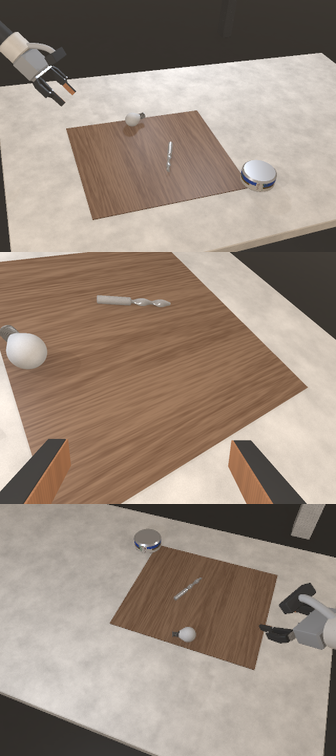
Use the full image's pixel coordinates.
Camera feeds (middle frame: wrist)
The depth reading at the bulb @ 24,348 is 21.3 centimetres.
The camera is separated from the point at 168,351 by 30.2 centimetres.
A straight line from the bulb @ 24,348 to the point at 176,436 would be 17.8 centimetres long.
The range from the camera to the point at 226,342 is 33.8 centimetres.
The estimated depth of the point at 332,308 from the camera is 229.8 centimetres.
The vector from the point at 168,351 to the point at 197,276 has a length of 20.9 centimetres.
